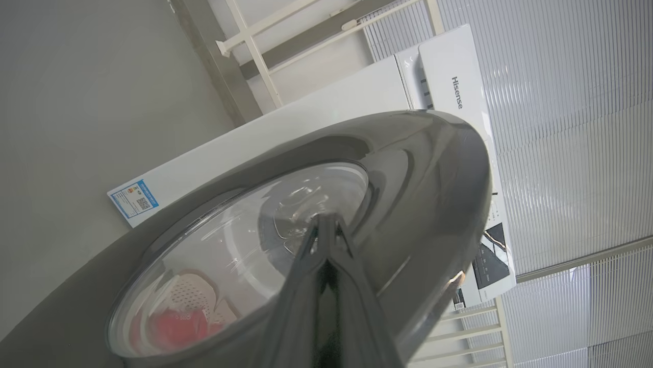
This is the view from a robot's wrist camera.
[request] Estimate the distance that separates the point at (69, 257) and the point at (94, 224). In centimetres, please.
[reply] approx 8.9 centimetres
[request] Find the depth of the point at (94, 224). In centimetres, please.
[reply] I'd estimate 54.7 centimetres.
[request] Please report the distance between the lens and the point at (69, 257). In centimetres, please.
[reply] Approximately 48.4 centimetres.
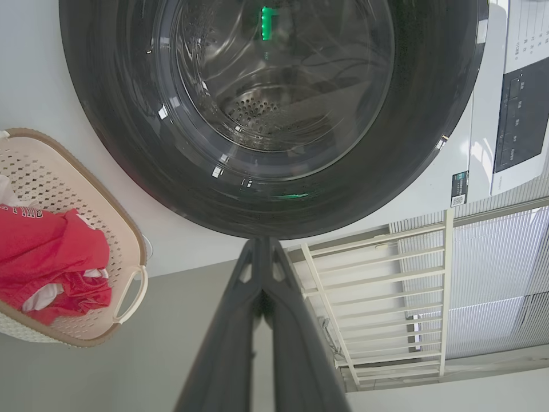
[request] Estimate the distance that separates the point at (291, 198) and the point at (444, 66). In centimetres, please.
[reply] approx 27.3 centimetres
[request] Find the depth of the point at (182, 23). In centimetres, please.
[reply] I'd estimate 36.5 centimetres.
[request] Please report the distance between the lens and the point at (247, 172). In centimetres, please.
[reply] Approximately 48.7 centimetres.
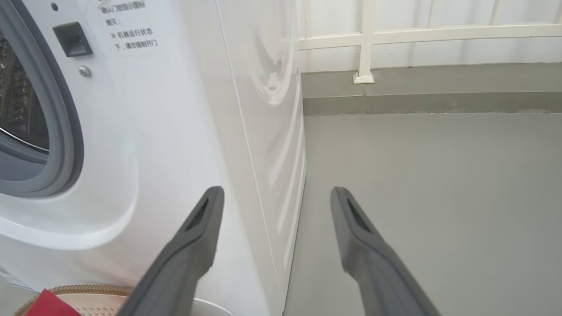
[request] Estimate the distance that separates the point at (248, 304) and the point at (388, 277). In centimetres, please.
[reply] approx 33.3 centimetres
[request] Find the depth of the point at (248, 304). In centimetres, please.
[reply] I'd estimate 34.7 centimetres.
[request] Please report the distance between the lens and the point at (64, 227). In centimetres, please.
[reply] Approximately 34.9 centimetres.
